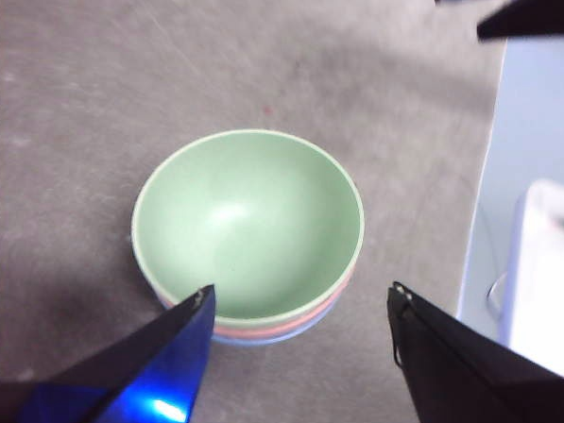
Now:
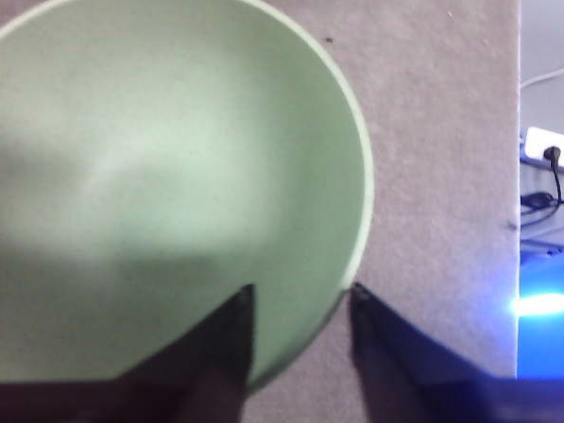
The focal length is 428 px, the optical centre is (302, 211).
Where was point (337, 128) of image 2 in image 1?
[352, 215]
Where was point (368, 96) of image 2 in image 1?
[372, 222]
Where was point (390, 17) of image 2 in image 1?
[394, 182]
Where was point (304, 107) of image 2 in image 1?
[337, 204]
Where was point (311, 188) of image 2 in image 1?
[331, 247]
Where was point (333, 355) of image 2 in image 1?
[316, 377]
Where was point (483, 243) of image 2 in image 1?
hidden
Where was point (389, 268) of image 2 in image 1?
[365, 330]
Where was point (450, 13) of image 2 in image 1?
[432, 188]
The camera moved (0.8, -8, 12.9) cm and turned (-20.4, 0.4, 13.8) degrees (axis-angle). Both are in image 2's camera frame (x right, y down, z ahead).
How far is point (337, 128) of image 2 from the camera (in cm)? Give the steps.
Match in image 1: (352, 215)
Lens distortion: small
With the camera's turn undone = (352, 215) rotated by (20.4, -0.4, -13.8) degrees = (332, 45)
Disparity in y = 45 - 128 = -83 px
Pixels from centre = 45 - 211 = -166 px
Depth = (focal length × move down - pixels from centre × move ahead) / disparity = (428 × (-8) - (-166) × 12.9) / (-83) = (-3424 - (-2141.4)) / (-83) = -1282.6 / (-83) = 15.5 cm
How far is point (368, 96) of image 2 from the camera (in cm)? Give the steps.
Match in image 1: (372, 222)
Lens distortion: small
With the camera's turn undone = (372, 222) rotated by (20.4, -0.4, -13.8) degrees = (355, 47)
Disparity in y = 47 - 96 = -49 px
Pixels from centre = 47 - 211 = -164 px
Depth = (focal length × move down - pixels from centre × move ahead) / disparity = (428 × (-8) - (-164) × 12.9) / (-49) = (-3424 - (-2115.6)) / (-49) = -1308.4 / (-49) = 26.7 cm
